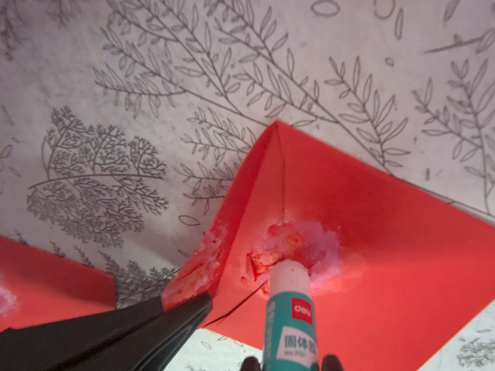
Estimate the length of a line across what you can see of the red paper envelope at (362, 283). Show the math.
Physical size: about 11.7 cm
Edges: (218, 213), (459, 330)
Apparent size = sqrt((459 - 218)^2 + (330 - 213)^2) = 268 px
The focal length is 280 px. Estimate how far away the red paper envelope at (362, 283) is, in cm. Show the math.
Distance from the camera = focal length * physical size / apparent size = 280 * 11.7 / 268 = 12.2 cm
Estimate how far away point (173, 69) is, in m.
0.09
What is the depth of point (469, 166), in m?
0.09
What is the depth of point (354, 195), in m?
0.10
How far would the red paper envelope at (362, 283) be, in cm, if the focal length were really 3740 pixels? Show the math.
Distance from the camera = focal length * physical size / apparent size = 3740 * 11.7 / 268 = 163.3 cm
